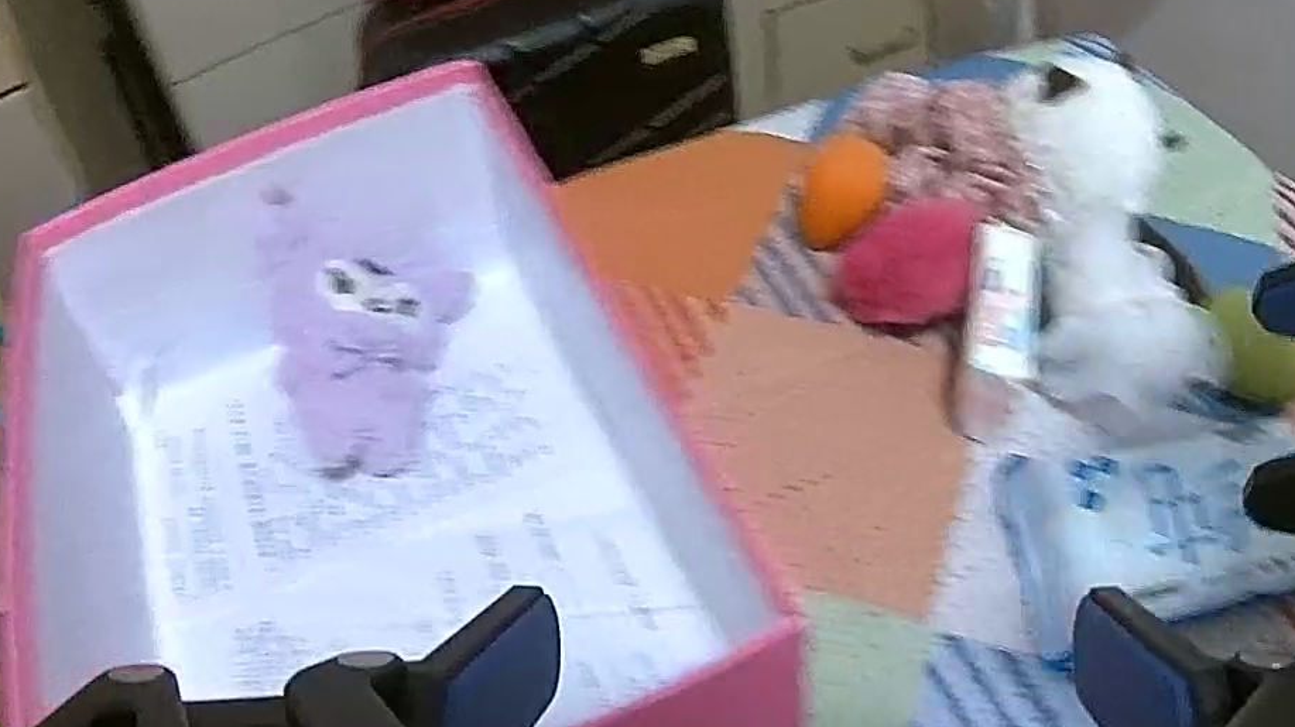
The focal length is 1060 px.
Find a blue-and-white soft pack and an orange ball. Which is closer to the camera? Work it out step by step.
Blue-and-white soft pack: at (1162, 525), depth ≈ 34.2 cm
Orange ball: at (845, 187), depth ≈ 44.3 cm
Comparison: 34.2 < 44.3
Closer to the camera: blue-and-white soft pack
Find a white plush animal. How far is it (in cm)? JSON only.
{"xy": [1106, 278], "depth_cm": 38.9}
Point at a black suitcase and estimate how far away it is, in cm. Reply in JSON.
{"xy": [583, 52], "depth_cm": 90.4}
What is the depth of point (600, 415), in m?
0.394
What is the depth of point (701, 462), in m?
0.261
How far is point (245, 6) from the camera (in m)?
0.898
